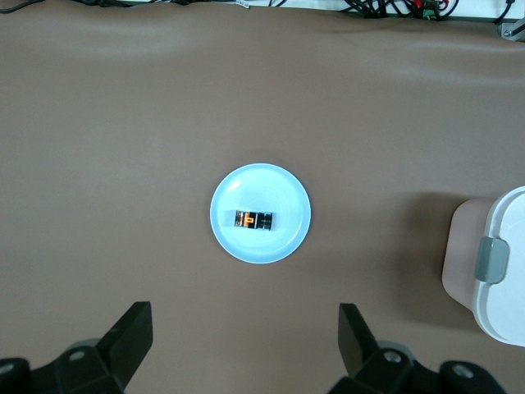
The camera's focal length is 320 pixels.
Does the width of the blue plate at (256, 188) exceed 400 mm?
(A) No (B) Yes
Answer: A
